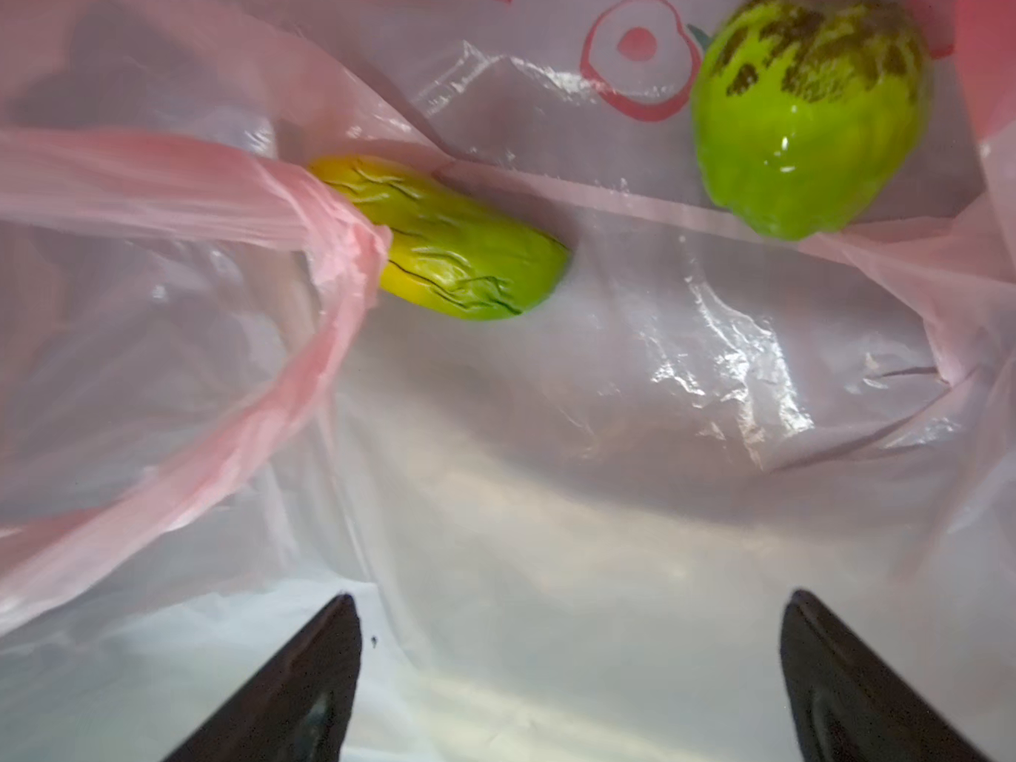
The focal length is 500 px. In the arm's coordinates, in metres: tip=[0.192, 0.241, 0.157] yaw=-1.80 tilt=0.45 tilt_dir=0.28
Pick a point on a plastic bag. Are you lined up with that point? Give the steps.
Plastic bag: at (703, 439)
Spot straight below the gripper: (630, 428)
Error right in the picture ≈ 0.033 m
Error up in the picture ≈ -0.004 m
Picture right, in the arm's axes = (cos(yaw), sin(yaw)) = (cos(-1.80), sin(-1.80)) = (-0.227, -0.974)
Picture up, in the arm's axes = (-sin(yaw), cos(yaw)) = (0.974, -0.227)
Move = error right × picture right + error up × picture up = 0.033 × (-0.227, -0.974) + (-0.004) × (0.974, -0.227) = (-0.011, -0.031) m
Goal = tip + move = (0.192, 0.241) + (-0.011, -0.031) = (0.181, 0.210) m
Distance to move = √((-0.011)² + (-0.031)²) = 0.033 m
Lined up (within 0.02 m)? 0.033 ≥ 0.02, so no
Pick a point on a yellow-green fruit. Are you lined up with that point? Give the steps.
Yellow-green fruit: at (812, 90)
Spot straight below the gripper: (630, 428)
Error right in the picture ≈ 0.059 m
Error up in the picture ≈ 0.115 m
Picture right, in the arm's axes = (cos(yaw), sin(yaw)) = (cos(-1.80), sin(-1.80)) = (-0.227, -0.974)
Picture up, in the arm's axes = (-sin(yaw), cos(yaw)) = (0.974, -0.227)
Move = error right × picture right + error up × picture up = 0.059 × (-0.227, -0.974) + 0.115 × (0.974, -0.227) = (0.099, -0.084) m
Goal = tip + move = (0.192, 0.241) + (0.099, -0.084) = (0.291, 0.157) m
Distance to move = √(0.099² + (-0.084)²) = 0.130 m
Lined up (within 0.02 m)? 0.130 ≥ 0.02, so no
